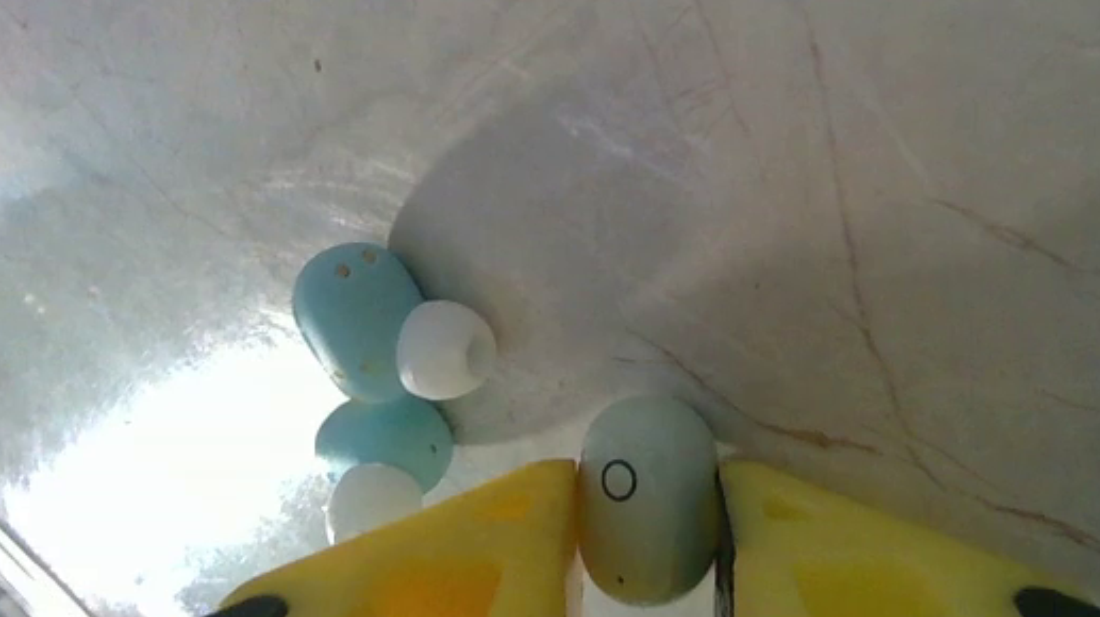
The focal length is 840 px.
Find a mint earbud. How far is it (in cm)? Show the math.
Position in the image: (647, 494)
Opposite edges: (647, 396), (653, 604)
Span in the image = sqrt((653 - 647)^2 + (604 - 396)^2) = 208 px
Real span: about 2.2 cm
Depth = focal length * real span / span in the image = 840 * 2.2 / 208 = 8.9 cm
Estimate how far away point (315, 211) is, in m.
0.120
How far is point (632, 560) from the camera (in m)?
0.088
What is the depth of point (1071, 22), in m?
0.060
